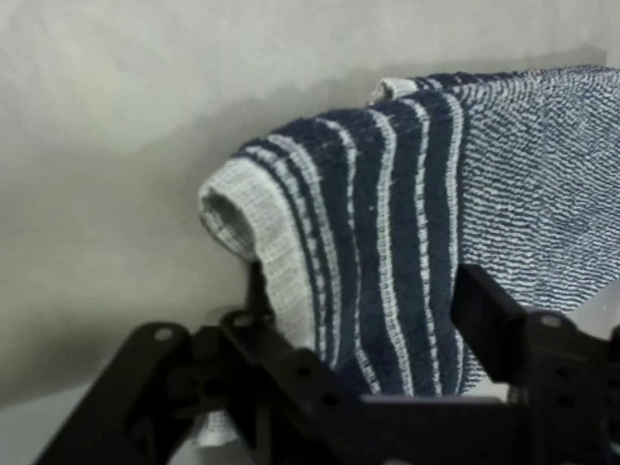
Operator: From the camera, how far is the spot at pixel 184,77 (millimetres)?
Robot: 129 millimetres
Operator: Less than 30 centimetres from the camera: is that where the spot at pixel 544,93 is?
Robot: yes
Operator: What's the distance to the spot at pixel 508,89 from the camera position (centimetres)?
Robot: 20.8 centimetres
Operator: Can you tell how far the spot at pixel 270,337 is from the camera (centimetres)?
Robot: 11.4 centimetres
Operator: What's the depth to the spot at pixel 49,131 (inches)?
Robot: 4.2 inches
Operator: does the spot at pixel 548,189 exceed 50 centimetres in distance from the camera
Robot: no
